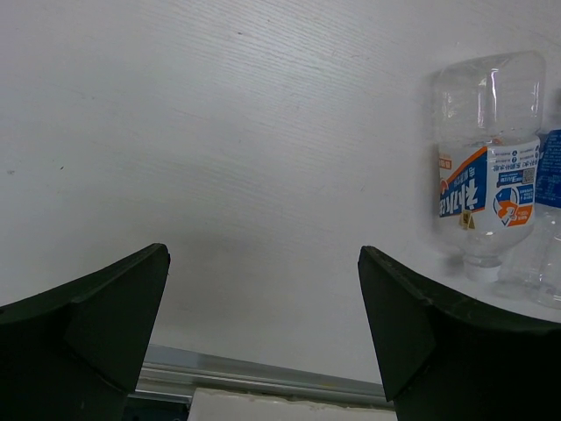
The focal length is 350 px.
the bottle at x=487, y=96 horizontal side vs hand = right
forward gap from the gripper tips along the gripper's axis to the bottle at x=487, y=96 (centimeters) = 17.5
